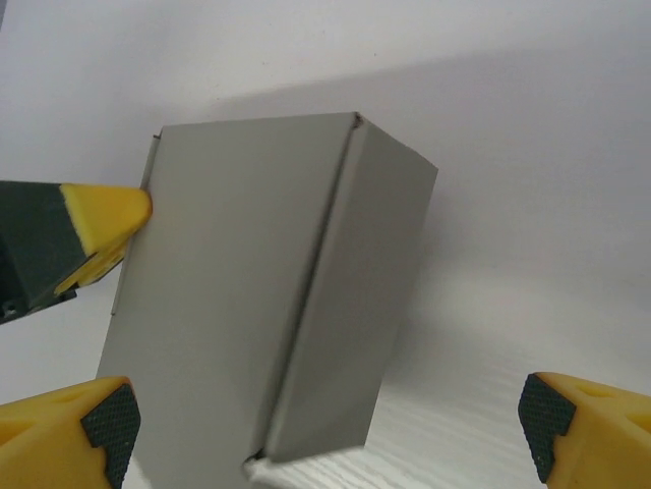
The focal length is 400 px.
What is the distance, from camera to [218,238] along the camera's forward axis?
5.56 inches

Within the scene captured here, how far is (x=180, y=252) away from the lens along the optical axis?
0.16 m

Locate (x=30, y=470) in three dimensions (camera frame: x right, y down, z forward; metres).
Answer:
(-0.047, 0.036, 0.063)

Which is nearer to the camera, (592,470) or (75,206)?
(592,470)

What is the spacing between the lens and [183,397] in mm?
138

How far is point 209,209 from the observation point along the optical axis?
149mm

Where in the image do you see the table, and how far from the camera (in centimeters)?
(528, 153), 14.7 centimeters

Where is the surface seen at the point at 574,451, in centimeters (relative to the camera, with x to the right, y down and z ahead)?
(4.8, 4.0, 7.6)

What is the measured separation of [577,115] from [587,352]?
0.08 m

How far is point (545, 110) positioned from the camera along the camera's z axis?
146 millimetres

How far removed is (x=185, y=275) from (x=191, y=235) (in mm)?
16

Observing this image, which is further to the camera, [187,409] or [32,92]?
[32,92]

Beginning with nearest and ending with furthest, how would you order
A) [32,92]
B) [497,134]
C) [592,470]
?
[592,470] → [497,134] → [32,92]

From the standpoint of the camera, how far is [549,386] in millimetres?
84

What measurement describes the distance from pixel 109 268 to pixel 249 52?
0.480ft

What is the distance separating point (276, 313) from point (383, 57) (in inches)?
5.32

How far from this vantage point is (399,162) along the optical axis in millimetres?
118

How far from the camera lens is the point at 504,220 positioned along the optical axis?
0.15 metres
